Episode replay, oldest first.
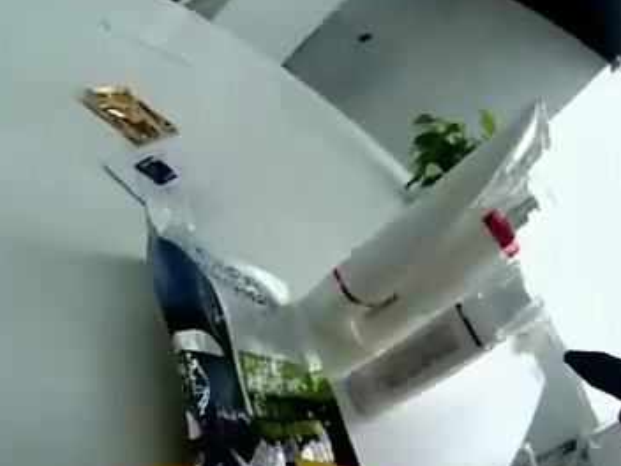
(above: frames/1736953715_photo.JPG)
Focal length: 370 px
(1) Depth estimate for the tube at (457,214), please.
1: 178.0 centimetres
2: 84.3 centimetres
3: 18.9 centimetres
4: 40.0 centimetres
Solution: 3: 18.9 centimetres
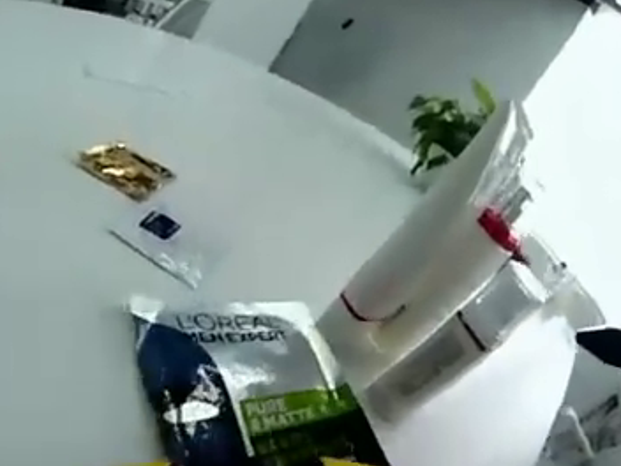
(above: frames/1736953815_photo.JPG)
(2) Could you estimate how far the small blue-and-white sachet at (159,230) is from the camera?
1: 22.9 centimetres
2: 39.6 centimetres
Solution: 1: 22.9 centimetres
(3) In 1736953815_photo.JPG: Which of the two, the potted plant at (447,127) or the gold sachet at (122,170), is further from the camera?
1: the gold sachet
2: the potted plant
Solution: 2: the potted plant
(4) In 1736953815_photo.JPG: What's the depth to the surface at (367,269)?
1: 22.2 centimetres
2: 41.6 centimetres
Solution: 1: 22.2 centimetres
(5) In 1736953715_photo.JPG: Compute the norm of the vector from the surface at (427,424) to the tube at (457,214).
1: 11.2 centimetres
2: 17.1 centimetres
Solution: 2: 17.1 centimetres
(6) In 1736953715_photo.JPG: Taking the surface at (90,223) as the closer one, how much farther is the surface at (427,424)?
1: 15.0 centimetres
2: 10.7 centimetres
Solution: 2: 10.7 centimetres
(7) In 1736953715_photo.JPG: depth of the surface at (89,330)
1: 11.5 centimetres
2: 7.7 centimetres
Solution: 1: 11.5 centimetres
